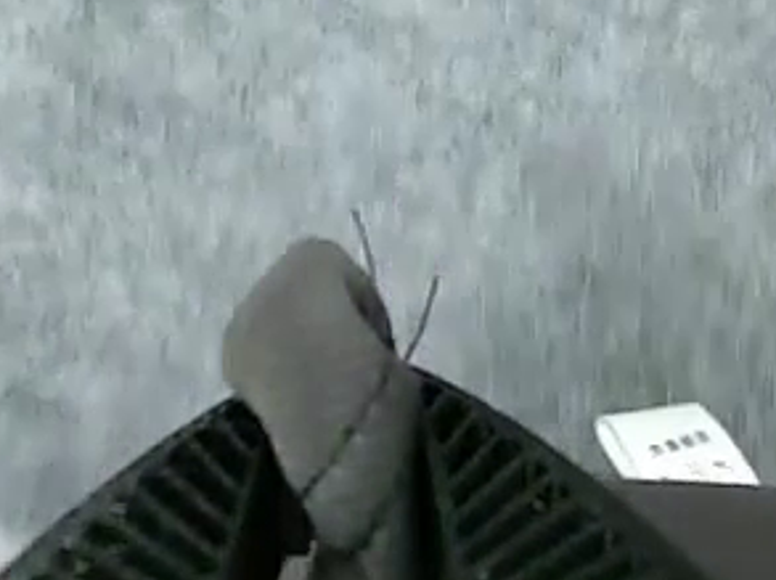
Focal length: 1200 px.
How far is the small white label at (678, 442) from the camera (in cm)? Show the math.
Actual size ≈ 2.2 cm
Edges: (596, 438), (736, 445)
Apparent size = √((736 - 596)² + (445 - 438)²) = 140 px
Distance = focal length × actual size / apparent size = 1200 × 2.2 / 140 = 18.9 cm
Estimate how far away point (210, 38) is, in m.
0.211
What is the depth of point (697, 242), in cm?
20.3
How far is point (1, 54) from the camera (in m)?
0.210
